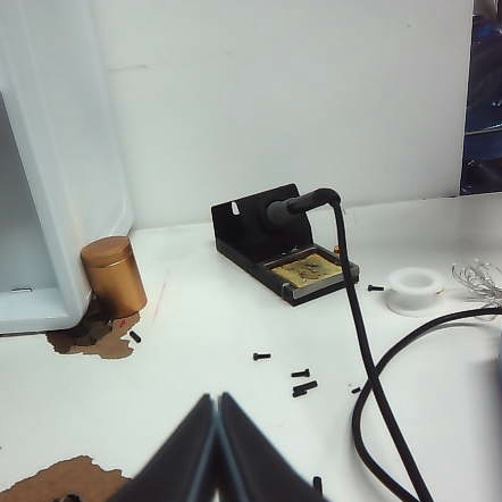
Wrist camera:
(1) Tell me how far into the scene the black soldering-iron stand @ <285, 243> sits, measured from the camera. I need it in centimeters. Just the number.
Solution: 53.5
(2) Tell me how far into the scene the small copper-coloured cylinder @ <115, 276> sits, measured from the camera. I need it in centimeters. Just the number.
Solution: 47.1
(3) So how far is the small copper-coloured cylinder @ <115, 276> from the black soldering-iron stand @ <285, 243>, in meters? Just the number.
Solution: 0.180
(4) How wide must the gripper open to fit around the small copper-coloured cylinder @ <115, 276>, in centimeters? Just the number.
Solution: 4.6
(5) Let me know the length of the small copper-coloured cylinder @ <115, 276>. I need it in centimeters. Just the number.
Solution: 7.7
